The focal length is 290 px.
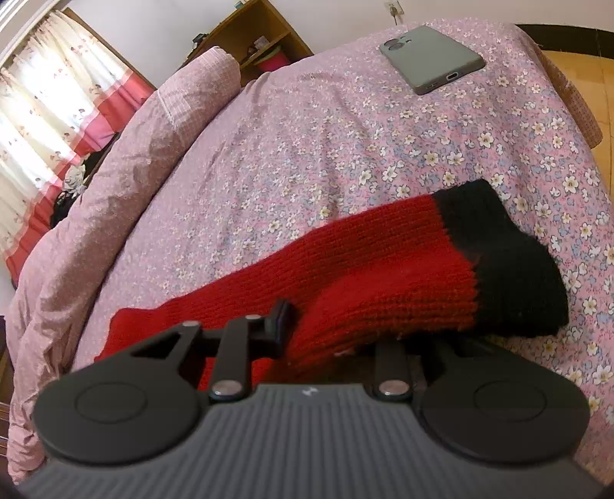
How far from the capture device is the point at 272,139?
0.319 m

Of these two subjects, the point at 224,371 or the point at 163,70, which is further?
the point at 163,70

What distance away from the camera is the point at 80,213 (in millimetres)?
575

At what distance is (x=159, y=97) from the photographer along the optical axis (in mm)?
705

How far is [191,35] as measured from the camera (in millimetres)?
2014

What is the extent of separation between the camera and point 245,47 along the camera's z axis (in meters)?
1.764

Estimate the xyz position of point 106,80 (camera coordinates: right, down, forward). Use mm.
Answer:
(-1822, -1397, 1755)

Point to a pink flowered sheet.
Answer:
(384, 127)

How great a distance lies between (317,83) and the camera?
1.117 feet

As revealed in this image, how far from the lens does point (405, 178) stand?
0.172 m

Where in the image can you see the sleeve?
(384, 269)

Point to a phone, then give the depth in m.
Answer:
[432,58], 0.219 m

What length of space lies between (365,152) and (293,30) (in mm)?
1942

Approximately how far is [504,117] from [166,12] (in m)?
3.008

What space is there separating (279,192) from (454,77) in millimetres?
188

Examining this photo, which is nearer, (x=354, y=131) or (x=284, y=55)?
(x=354, y=131)

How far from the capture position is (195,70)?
25.99 inches

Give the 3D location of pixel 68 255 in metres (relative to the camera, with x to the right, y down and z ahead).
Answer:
(-0.614, 0.046, 0.524)

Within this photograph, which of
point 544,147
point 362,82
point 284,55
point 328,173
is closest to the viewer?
point 544,147

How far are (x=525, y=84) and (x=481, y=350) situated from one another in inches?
8.26
